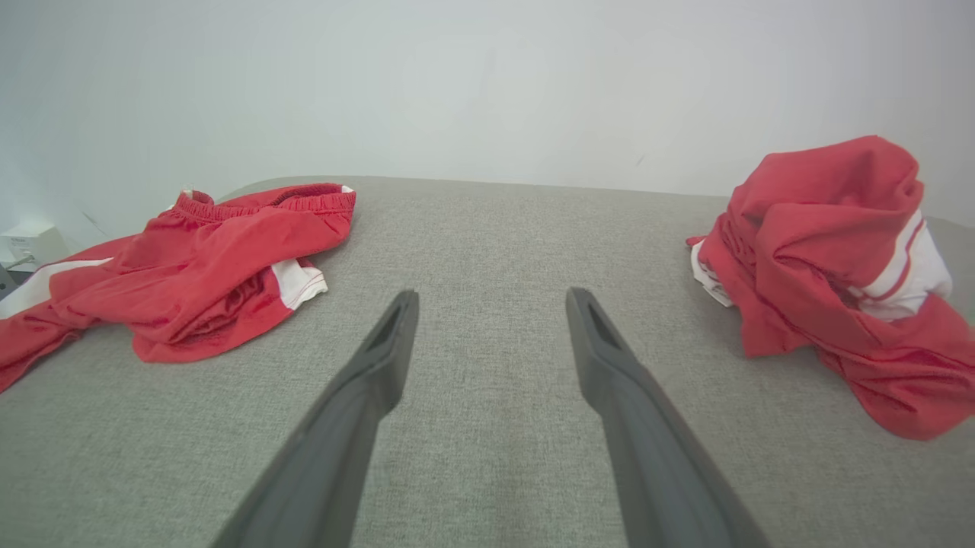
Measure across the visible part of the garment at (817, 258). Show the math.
True size ≈ 17.0 cm
Edges: (784, 153), (868, 413)
Apparent size = √((868 - 784)² + (413 - 153)²) = 273 px
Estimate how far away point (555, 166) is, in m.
0.650
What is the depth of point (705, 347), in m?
0.241
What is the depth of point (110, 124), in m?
0.624
